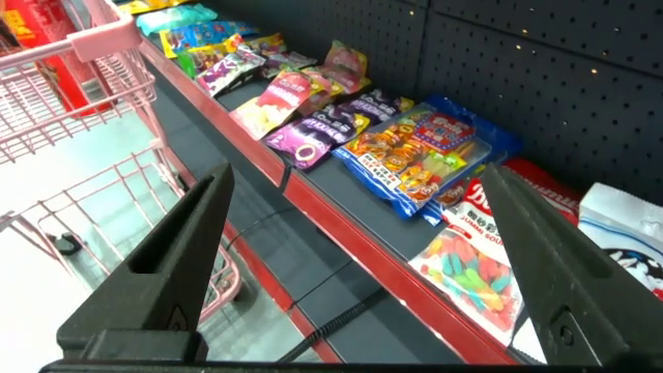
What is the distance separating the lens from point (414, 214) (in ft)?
1.50

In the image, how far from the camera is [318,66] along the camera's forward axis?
78.0cm

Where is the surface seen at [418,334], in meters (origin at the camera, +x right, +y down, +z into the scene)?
(0.189, 0.323, 0.752)

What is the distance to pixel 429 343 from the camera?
73.7 cm

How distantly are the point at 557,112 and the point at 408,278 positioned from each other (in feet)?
1.04

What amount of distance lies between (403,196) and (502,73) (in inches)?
10.06

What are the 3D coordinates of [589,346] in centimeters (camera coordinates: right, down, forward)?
(5.5, 3.4, 7.4)

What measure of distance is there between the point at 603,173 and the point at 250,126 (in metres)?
0.56

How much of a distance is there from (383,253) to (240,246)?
617 mm

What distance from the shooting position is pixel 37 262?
1069 millimetres

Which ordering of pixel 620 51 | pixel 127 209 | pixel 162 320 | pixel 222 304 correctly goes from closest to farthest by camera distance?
pixel 162 320 < pixel 620 51 < pixel 222 304 < pixel 127 209

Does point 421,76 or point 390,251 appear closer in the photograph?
point 390,251

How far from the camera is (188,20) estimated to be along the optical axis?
979 millimetres

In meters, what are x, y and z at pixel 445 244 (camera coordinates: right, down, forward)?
(0.133, 0.067, 0.401)

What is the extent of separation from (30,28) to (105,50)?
8.9cm

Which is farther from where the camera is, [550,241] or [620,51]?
[620,51]

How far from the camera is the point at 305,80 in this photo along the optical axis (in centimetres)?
65.7

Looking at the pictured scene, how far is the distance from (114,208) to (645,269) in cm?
137.9

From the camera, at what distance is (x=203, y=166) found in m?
1.17

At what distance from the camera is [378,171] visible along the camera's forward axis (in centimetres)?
47.0

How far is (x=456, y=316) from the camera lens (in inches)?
14.48

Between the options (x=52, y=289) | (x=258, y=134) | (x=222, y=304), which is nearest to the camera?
(x=258, y=134)

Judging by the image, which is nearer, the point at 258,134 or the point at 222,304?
the point at 258,134
